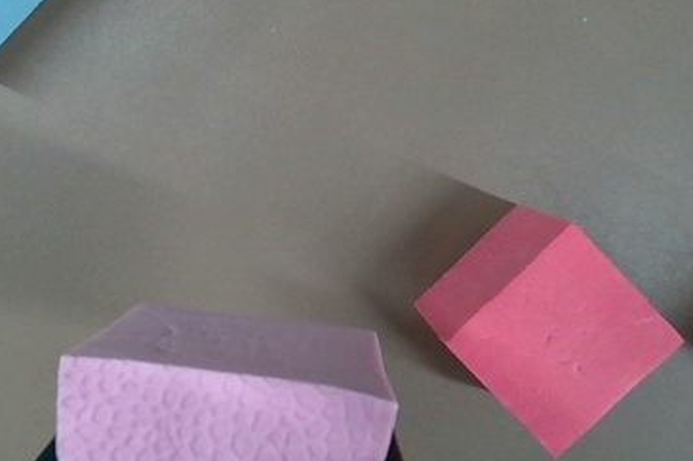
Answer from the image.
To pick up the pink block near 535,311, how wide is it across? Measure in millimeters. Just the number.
79
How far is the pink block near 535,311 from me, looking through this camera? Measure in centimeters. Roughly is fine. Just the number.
26
